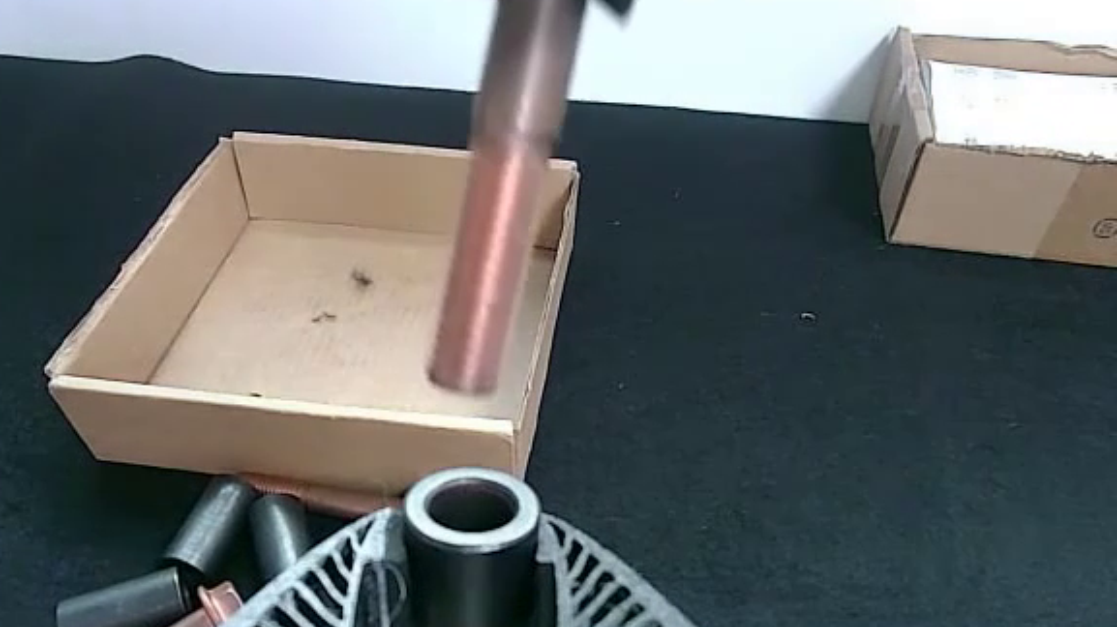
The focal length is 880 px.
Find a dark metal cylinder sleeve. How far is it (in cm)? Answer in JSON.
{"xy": [467, 620], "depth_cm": 12.0}
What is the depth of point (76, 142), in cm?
51.0
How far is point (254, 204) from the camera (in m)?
0.417
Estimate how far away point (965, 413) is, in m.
0.330
